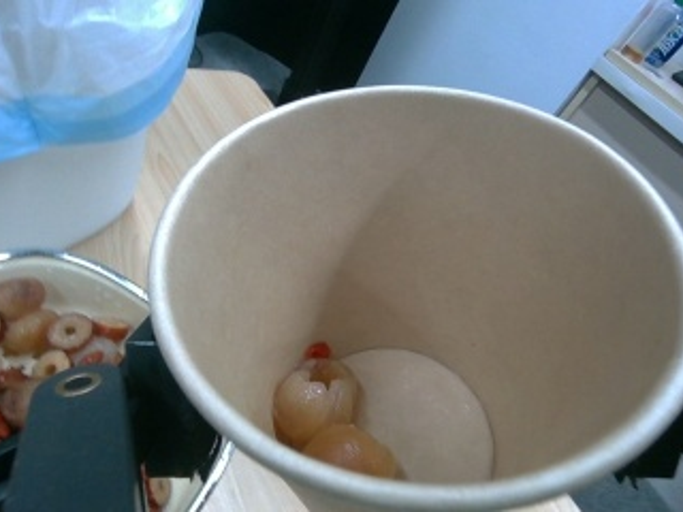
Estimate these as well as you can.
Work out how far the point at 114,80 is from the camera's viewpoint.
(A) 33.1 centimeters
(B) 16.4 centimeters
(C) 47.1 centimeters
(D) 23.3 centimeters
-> (D) 23.3 centimeters
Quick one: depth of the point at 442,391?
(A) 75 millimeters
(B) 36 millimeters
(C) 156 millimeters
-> (C) 156 millimeters
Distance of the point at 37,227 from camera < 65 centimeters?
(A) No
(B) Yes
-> (B) Yes
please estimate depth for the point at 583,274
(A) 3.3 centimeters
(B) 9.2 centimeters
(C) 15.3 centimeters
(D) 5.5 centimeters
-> (B) 9.2 centimeters
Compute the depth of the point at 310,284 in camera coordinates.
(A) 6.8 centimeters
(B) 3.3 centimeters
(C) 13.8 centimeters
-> (C) 13.8 centimeters
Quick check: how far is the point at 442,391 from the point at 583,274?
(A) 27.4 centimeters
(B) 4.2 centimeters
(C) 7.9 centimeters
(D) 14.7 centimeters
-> (C) 7.9 centimeters
